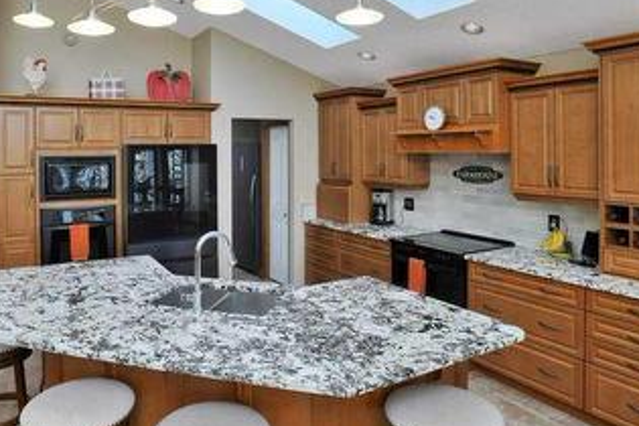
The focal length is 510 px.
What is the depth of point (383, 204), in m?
5.199
